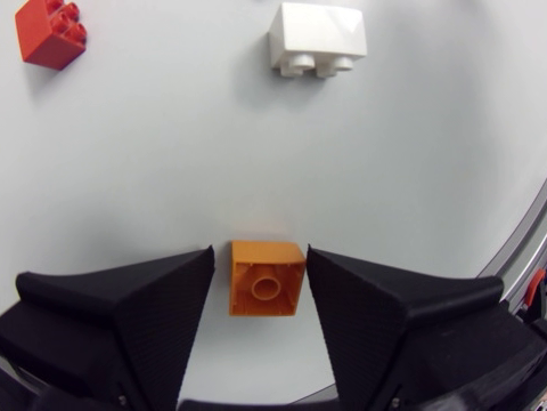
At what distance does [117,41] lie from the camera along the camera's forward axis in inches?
3.40

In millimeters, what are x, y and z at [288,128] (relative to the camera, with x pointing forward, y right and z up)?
(113, 7, 35)

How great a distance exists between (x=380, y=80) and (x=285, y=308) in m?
0.120

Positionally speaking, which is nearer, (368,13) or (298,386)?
(368,13)

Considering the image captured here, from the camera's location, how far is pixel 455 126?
128 millimetres

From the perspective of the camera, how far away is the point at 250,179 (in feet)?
0.386

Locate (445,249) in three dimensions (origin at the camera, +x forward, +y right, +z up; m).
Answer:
(0.155, 0.123, -0.034)

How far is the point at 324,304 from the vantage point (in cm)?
8.9

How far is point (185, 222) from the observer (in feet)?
0.390

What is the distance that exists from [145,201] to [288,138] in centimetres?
7.4

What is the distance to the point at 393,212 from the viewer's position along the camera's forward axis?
136 millimetres

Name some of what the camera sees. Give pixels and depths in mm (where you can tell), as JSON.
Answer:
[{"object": "table", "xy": [132, 171], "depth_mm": 107}, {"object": "orange brick", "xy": [267, 279]}]

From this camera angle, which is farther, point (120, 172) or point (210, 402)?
point (210, 402)

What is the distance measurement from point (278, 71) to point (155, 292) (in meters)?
0.100

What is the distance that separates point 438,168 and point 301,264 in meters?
0.104

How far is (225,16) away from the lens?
0.092 meters

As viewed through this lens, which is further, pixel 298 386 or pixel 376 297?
pixel 298 386

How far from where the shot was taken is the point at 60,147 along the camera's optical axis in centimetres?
9.6
